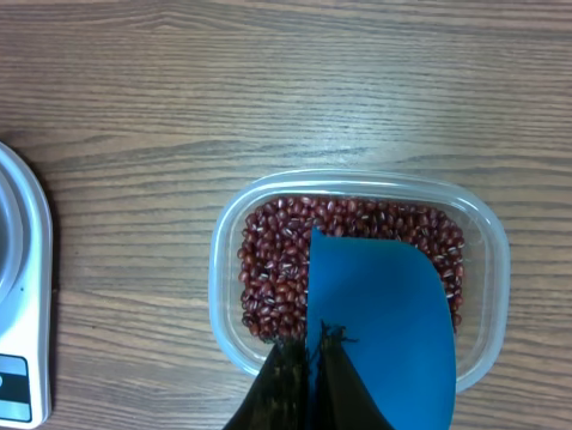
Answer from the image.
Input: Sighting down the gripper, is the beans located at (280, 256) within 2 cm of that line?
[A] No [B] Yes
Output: [A] No
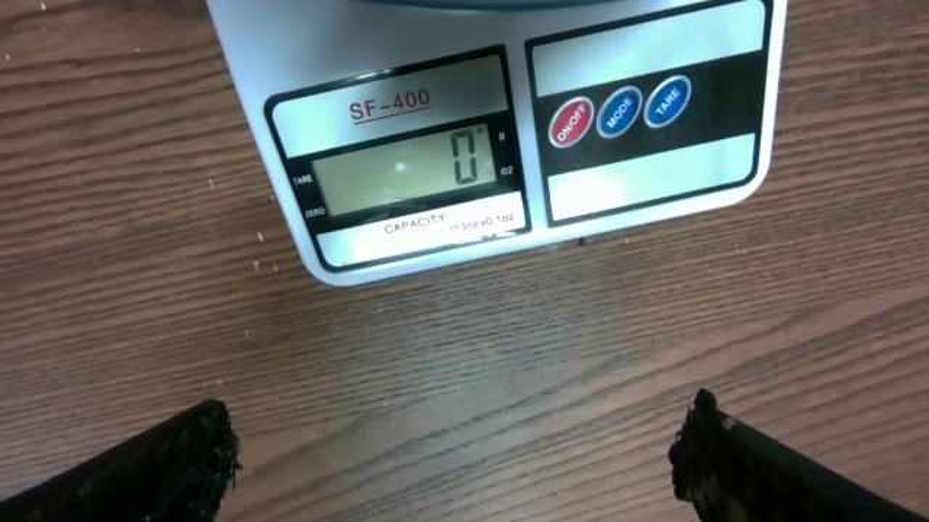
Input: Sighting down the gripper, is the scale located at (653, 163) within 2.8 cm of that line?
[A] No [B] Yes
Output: [A] No
